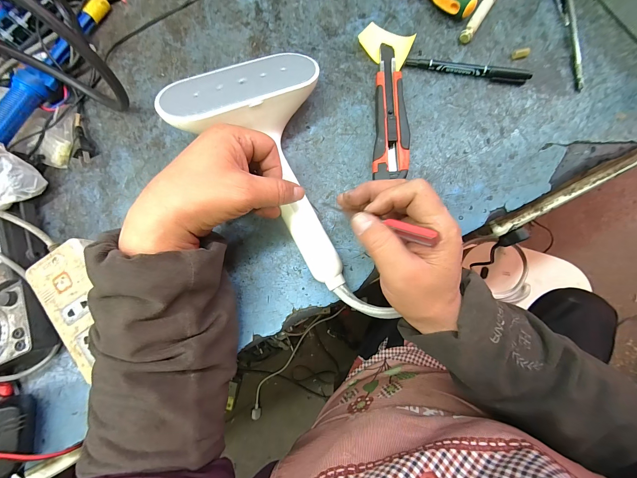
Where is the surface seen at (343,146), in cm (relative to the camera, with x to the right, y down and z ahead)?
(3.0, -11.0, 32.1)

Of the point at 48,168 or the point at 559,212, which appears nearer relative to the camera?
the point at 48,168

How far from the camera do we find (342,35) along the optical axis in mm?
341

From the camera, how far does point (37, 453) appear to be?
0.296 meters

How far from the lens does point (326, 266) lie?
0.278 metres

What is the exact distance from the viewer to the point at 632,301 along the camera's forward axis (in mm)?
981

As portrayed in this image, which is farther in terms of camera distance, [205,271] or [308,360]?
[308,360]

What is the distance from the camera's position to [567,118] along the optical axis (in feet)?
0.980

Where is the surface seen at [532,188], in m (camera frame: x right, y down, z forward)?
(0.230, -0.054, 0.291)

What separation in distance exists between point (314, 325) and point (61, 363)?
820mm

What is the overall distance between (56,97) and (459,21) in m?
0.522

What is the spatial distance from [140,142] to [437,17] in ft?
1.329

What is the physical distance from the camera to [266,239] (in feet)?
1.030

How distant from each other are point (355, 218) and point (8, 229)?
38.9 cm

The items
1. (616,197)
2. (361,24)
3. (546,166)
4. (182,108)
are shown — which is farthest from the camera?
(616,197)

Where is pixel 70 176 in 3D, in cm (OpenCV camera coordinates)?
(-32.5, -8.1, 35.4)

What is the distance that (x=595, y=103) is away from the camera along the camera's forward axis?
0.298 meters

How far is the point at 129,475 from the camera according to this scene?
211mm

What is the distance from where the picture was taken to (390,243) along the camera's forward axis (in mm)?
212

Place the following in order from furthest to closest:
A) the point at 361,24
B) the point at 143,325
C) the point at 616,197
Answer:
the point at 616,197, the point at 361,24, the point at 143,325

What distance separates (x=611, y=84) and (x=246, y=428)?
128.8 centimetres

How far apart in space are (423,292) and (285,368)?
3.163ft
